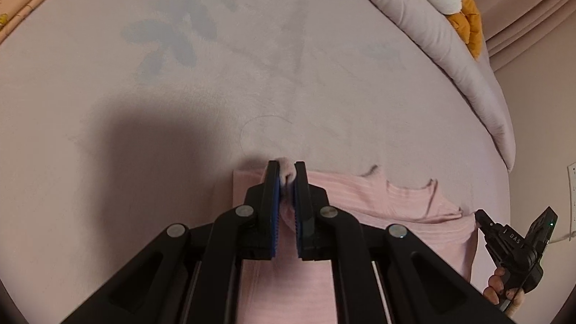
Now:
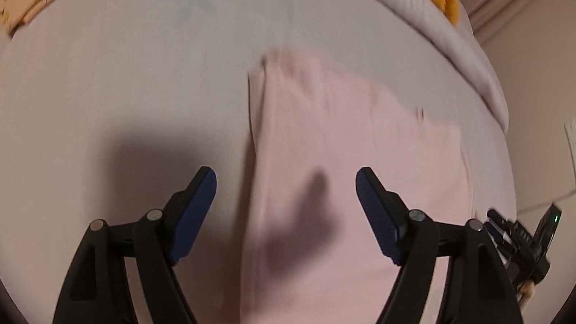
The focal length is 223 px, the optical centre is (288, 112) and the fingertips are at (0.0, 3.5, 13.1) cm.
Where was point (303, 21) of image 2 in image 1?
[312, 70]
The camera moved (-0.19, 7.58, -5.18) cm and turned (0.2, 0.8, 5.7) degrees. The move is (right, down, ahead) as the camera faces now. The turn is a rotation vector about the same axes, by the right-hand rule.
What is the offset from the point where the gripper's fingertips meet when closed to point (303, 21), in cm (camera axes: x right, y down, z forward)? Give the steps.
Match in image 1: (312, 70)
Lens distortion: too large to triangulate
Depth by eye ≈ 27.0 cm
Right of the camera ≈ 1.9 cm
Down from the camera ≈ -11.6 cm
Offset = (right, down, depth) − fingertips = (1.9, -11.6, 27.0) − (0.0, 3.5, 13.1) = (1.9, -15.1, 13.9) cm
If I closed now, would that point be between the fingertips? no
